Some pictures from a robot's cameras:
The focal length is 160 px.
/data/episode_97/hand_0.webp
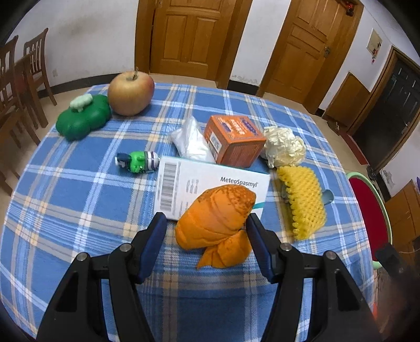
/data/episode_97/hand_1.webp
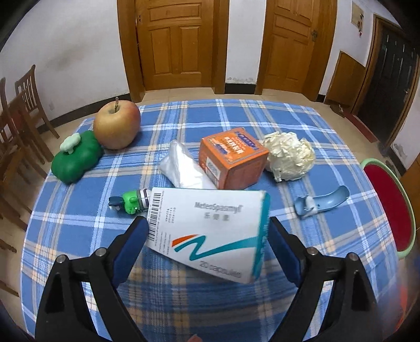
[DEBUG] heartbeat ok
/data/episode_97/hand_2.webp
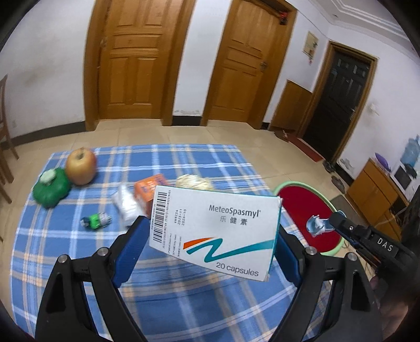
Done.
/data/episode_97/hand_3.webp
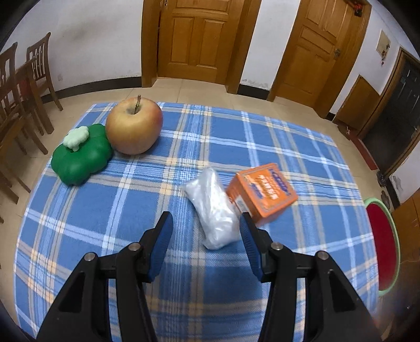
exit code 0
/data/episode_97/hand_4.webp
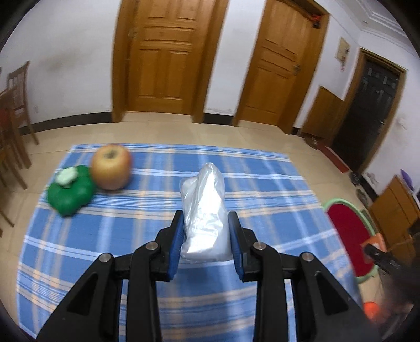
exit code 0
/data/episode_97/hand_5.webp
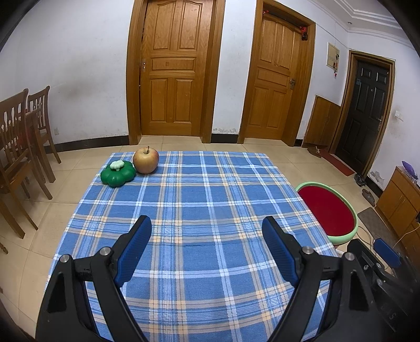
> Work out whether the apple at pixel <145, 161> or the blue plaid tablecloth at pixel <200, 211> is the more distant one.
the apple
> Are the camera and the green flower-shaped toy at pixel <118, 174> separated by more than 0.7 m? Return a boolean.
false
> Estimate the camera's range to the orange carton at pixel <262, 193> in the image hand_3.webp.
0.123 m
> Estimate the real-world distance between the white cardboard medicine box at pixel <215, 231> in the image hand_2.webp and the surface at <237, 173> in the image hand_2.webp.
0.292 m
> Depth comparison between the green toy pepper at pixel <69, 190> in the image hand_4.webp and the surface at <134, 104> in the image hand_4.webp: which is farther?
the surface at <134, 104> in the image hand_4.webp
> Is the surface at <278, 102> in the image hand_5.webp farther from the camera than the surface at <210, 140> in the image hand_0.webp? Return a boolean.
true
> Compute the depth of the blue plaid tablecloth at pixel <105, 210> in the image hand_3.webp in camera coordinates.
0.136 m
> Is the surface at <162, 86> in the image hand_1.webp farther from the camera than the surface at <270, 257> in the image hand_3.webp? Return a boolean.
true
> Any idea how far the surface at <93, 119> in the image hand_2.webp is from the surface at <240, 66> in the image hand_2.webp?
1.850 m
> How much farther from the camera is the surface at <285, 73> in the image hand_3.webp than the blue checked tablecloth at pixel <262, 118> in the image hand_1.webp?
1.206 m
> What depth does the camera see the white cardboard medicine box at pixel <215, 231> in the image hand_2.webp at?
0.091 m
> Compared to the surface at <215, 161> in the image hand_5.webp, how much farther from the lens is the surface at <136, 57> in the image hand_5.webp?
0.798 m
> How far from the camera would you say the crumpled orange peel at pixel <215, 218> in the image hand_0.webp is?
0.097 m
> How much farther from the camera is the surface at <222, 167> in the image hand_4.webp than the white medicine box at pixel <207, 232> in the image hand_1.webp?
0.219 m
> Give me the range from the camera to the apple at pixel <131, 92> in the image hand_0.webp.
0.169 m
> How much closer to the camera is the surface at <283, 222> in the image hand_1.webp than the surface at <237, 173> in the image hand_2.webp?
0.236 m
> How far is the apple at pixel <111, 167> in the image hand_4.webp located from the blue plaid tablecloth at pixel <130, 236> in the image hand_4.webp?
0.094 m
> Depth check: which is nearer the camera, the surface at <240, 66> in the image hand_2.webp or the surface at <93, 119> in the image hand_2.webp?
the surface at <93, 119> in the image hand_2.webp
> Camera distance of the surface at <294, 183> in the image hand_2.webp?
0.420 m
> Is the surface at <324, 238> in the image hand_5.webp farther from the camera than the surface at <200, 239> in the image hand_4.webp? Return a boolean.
true
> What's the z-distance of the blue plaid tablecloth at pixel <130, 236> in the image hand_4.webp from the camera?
0.173 m
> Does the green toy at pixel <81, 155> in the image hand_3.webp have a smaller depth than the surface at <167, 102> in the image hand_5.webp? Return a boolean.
true
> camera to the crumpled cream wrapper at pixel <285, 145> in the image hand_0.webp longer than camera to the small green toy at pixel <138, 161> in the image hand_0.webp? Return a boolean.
true
